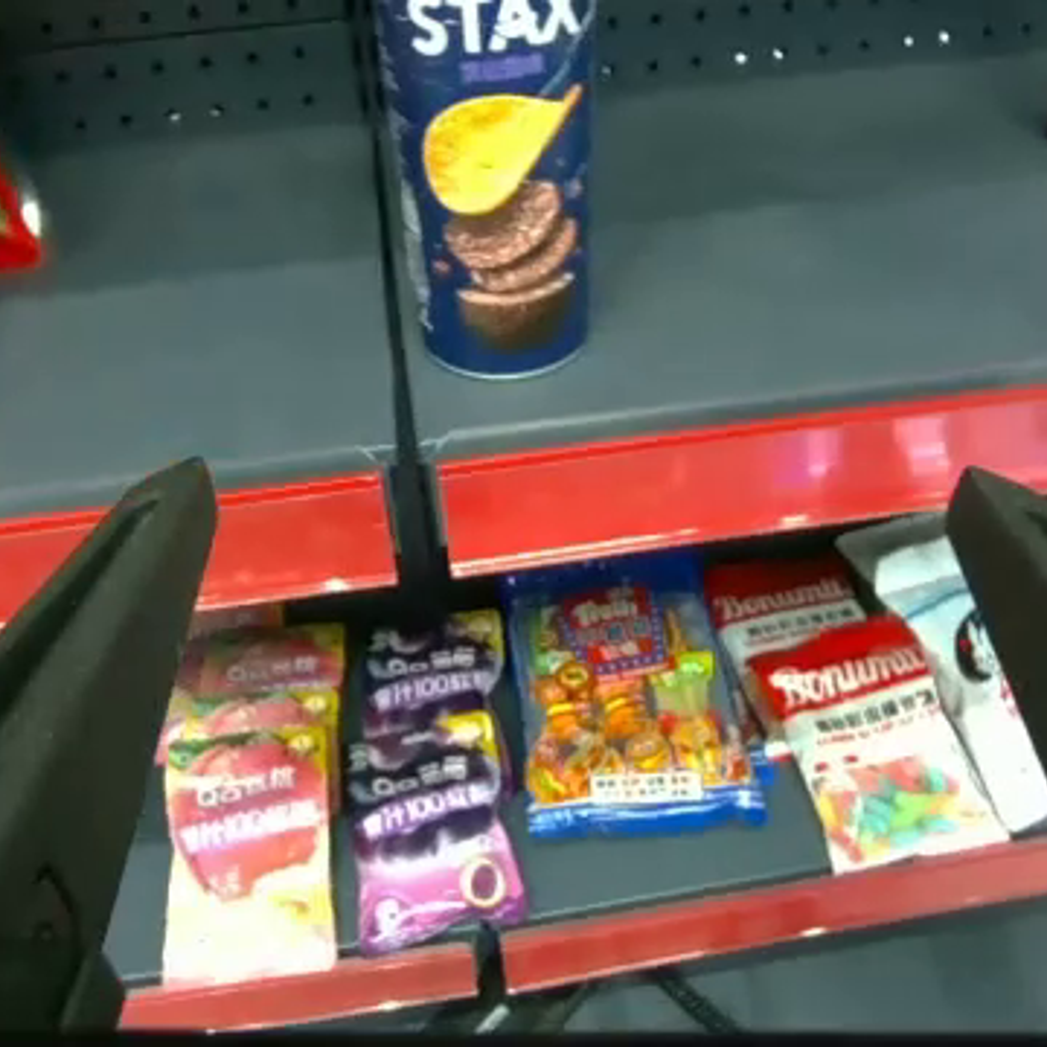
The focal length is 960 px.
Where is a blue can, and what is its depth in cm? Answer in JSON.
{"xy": [490, 68], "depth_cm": 27.6}
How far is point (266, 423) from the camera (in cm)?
34.0
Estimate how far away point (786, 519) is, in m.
0.342
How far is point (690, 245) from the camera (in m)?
0.416
